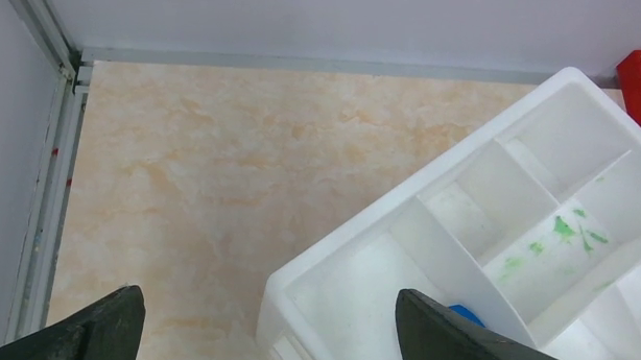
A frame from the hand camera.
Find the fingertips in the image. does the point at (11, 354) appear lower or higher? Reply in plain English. In the image, the point at (11, 354) appears lower than the fingertips.
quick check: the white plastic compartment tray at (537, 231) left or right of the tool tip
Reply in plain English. Right.
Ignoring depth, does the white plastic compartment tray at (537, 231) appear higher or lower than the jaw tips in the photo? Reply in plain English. In the photo, the white plastic compartment tray at (537, 231) appears higher than the jaw tips.
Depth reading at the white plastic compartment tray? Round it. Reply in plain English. Around 25 centimetres.
